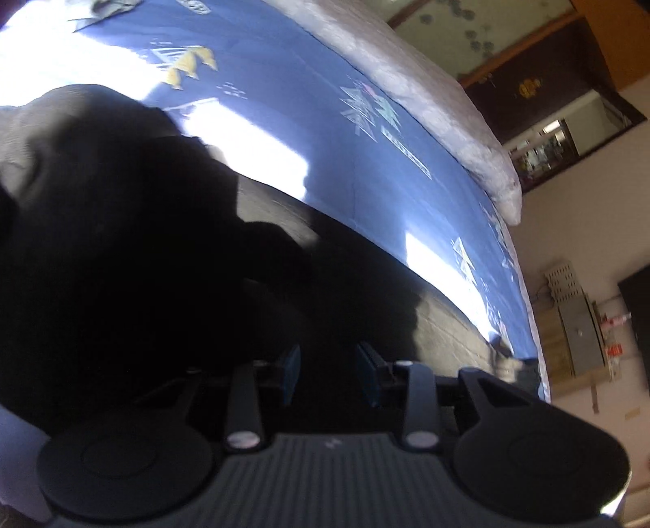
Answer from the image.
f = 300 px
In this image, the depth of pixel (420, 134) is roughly 73 centimeters.
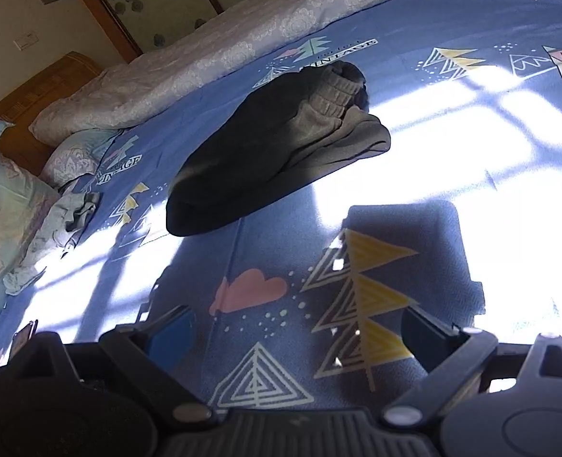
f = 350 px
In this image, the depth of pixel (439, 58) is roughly 44 centimeters.
